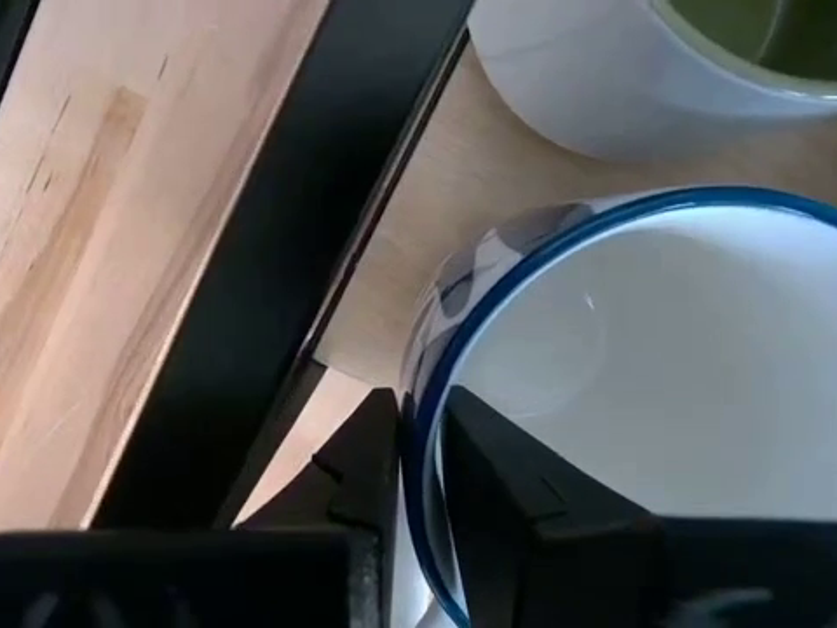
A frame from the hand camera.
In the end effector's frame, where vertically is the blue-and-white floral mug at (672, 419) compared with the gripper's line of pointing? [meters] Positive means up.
-0.025
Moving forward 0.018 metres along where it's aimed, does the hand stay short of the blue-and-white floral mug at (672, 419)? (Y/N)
Y
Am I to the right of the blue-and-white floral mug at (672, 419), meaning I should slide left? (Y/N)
N
